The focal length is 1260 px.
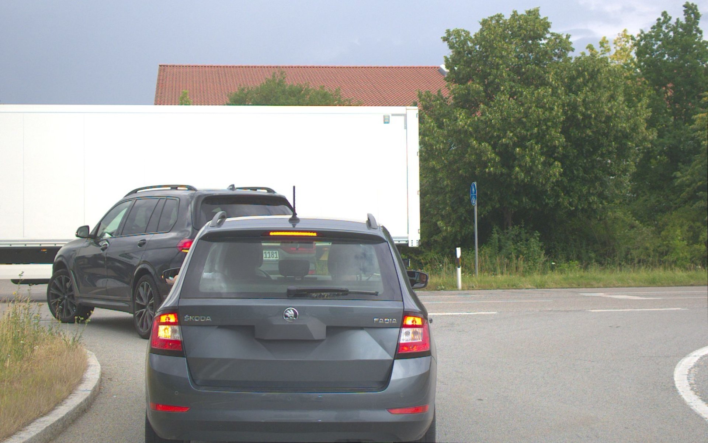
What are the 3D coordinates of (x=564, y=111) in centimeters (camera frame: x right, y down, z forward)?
(628, -309, 3727)

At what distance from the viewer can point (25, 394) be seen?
9.08m

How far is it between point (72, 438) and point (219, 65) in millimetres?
59787

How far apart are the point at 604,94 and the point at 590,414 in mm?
29887

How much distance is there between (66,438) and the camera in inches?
323

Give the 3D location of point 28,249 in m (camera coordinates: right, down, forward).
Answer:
(-6.63, 0.66, 25.90)

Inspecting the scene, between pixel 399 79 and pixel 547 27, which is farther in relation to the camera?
pixel 399 79

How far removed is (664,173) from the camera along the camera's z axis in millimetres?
46744

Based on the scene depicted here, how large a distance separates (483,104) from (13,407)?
32834 mm

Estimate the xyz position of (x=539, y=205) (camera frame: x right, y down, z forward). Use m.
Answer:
(5.79, -0.37, 38.91)

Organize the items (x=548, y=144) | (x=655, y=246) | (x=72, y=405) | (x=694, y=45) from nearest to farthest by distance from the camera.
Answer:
(x=72, y=405)
(x=548, y=144)
(x=655, y=246)
(x=694, y=45)

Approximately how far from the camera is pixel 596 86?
38278 mm

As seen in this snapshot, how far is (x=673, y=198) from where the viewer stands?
151 feet

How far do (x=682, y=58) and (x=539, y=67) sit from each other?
35.4 feet

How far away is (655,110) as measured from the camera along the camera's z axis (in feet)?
127

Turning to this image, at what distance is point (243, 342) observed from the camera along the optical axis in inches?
247

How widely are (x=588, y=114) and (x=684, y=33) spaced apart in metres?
12.6

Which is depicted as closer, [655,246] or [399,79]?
[655,246]

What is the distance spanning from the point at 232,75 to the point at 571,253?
2712 centimetres

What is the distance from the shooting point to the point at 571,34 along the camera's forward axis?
133 feet

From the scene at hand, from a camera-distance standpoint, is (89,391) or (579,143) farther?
(579,143)

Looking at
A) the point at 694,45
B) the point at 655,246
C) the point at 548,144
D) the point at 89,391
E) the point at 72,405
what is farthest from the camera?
the point at 694,45

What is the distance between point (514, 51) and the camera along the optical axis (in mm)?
38616
